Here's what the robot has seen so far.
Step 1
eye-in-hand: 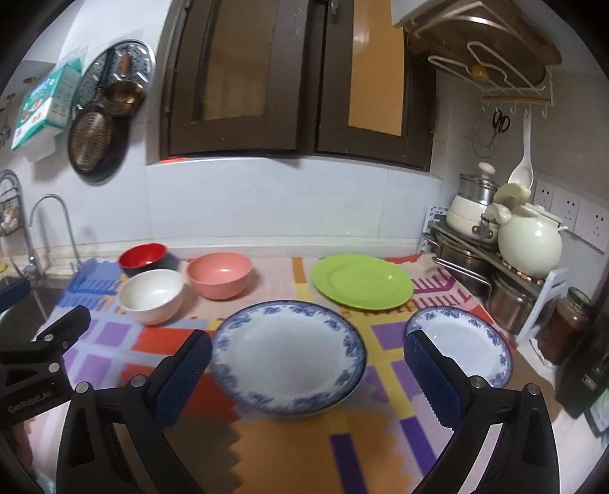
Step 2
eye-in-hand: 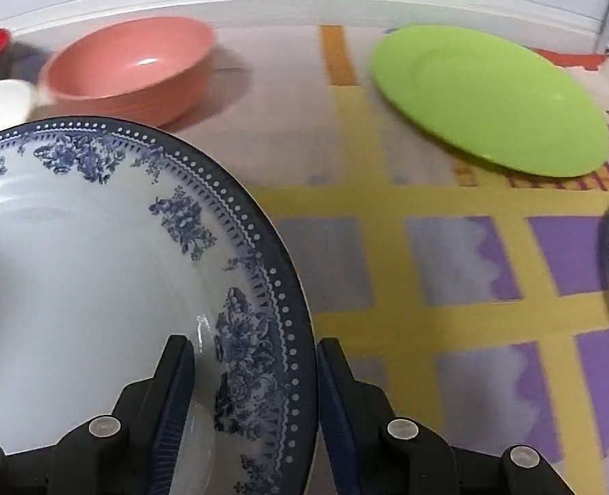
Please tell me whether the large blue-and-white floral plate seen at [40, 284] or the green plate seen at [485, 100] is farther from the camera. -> the green plate
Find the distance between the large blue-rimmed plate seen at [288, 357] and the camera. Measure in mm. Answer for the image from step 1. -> 303mm
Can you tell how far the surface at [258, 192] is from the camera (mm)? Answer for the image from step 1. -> 494mm
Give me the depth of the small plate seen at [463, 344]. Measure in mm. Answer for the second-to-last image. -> 320mm
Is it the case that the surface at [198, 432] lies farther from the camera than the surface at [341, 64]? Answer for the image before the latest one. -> no
